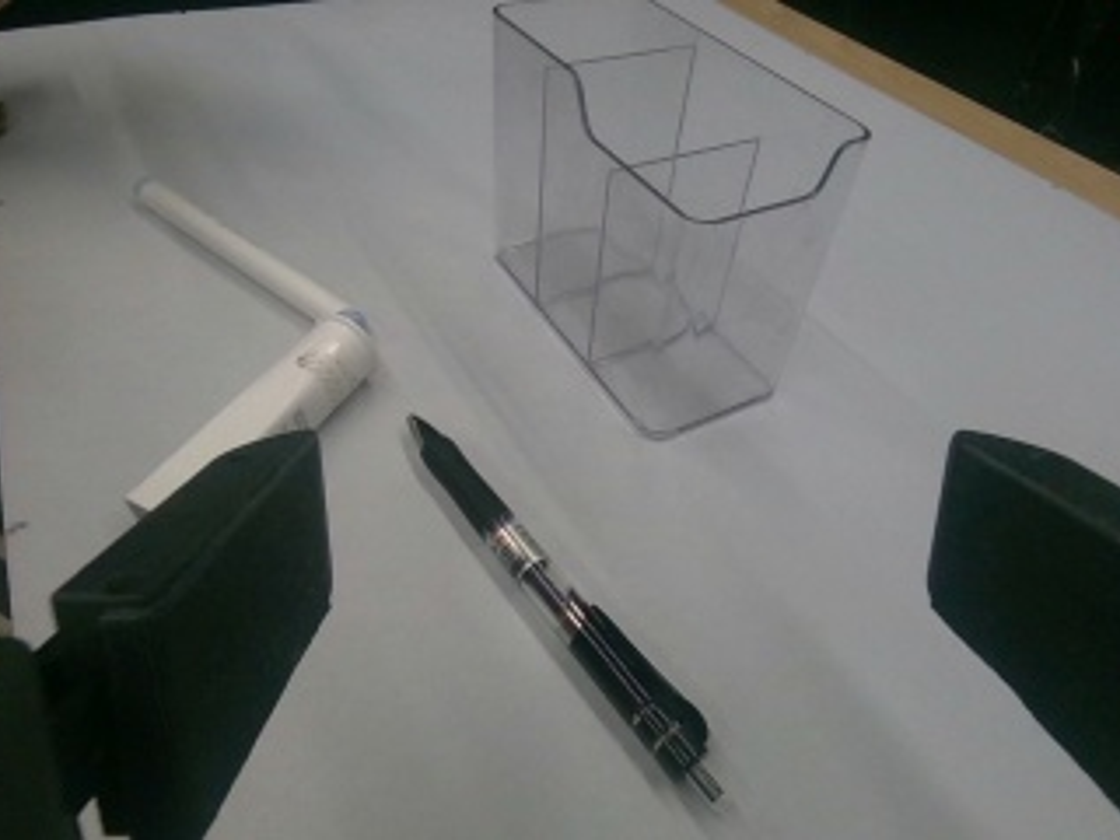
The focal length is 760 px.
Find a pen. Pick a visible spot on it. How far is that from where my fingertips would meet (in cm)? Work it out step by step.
Where the fingertips would meet: pixel (609, 464), depth ≈ 11.2 cm
Pen: pixel (670, 726), depth ≈ 18.7 cm
Forward = object depth - fingertip depth = 18.7 - 11.2 = 7.5 cm
Right of the fingertips ≈ 2.1 cm
Down from the fingertips ≈ 6.9 cm
Straight-line distance = sqrt(forward^2 + right^2 + down^2) = sqrt(7.5^2 + 2.1^2 + 6.9^2) = 10.4 cm
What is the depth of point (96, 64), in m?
0.44
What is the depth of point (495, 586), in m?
0.22
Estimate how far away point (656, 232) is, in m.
0.22
